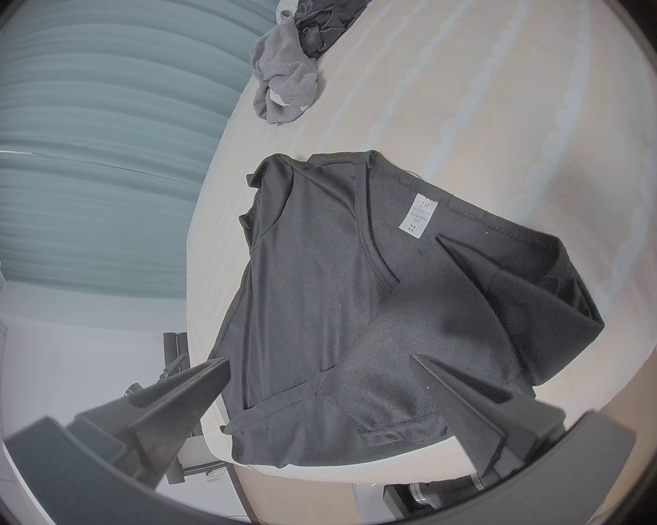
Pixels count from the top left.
Looking through the camera, the surface at 389,436 is about 5 in away.
Comparing how far the surface at 151,234 and the surface at 418,289 are from the camera, the nearer is the surface at 418,289.
A straight line from the surface at 389,436 to the surface at 307,375 would be 4 in long.
Measured from the camera, the surface at 260,195 is 13 in away.
Out of the surface at 239,361 and the surface at 307,375, the one further from the camera is the surface at 239,361.
In the real scene, the surface at 239,361 and the surface at 151,234 are separated by 75 in, point to point.
Going straight from the surface at 374,284 to the surface at 260,195 covers 10 in.
As far as I can tell, the surface at 374,284 is 7 in from the camera.
